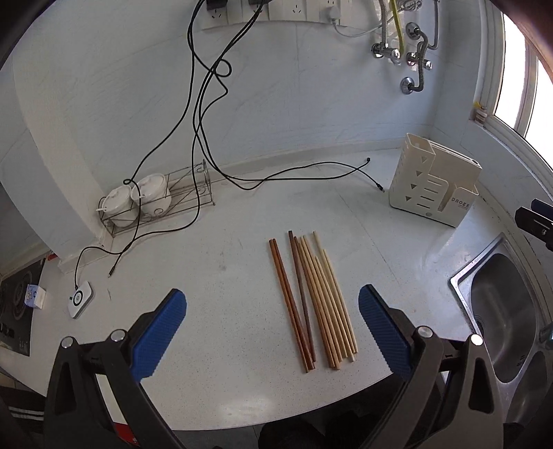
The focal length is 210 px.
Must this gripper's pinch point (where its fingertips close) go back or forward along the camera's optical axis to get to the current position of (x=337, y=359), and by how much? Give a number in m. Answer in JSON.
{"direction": "forward", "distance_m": 0.138}

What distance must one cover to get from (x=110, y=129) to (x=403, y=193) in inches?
27.78

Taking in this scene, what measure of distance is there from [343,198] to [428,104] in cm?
56.9

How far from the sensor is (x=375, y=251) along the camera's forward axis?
387 mm

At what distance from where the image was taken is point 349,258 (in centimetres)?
38.3

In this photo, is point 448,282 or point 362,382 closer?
point 362,382

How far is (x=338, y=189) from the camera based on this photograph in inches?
19.98

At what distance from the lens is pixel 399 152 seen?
0.63m

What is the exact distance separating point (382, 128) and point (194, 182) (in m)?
0.62

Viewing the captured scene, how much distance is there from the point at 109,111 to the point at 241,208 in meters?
0.41

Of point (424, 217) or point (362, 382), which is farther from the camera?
point (424, 217)

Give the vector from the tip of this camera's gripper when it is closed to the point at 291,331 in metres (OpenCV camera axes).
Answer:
(0.028, 0.121, 0.177)

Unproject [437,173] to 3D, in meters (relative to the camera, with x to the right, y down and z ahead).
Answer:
(0.378, -0.136, 0.368)

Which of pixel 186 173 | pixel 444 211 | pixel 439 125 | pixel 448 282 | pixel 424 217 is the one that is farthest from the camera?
pixel 439 125

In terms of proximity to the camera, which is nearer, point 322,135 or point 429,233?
point 429,233

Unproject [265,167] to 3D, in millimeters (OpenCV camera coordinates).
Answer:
(-22, -181, 581)

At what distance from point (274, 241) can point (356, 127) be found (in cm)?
44.7

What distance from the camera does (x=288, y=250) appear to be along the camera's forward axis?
0.41 m

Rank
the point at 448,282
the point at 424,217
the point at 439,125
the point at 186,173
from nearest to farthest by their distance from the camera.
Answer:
the point at 448,282, the point at 424,217, the point at 186,173, the point at 439,125

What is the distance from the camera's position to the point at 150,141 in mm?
424

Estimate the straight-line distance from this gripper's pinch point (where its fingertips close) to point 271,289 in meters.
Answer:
0.24

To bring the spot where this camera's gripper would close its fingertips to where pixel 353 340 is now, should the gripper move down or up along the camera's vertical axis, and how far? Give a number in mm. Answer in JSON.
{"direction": "down", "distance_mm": 135}

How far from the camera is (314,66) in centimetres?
39.3

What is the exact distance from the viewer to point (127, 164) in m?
0.44

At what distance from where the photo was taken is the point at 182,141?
45.8 centimetres

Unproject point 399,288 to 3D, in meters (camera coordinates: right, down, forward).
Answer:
(0.230, 0.104, 0.331)

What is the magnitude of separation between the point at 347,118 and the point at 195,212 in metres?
0.50
